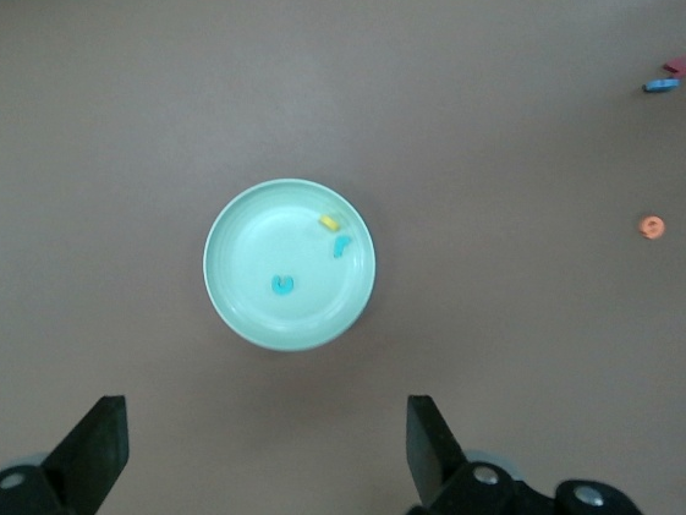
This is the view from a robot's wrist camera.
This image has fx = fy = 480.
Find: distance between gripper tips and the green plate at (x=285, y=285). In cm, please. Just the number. 40.1
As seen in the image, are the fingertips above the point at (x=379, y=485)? yes
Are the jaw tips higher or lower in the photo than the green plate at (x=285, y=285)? lower
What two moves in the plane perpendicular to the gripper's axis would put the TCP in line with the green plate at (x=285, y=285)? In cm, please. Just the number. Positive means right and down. (-0.6, 4.3)
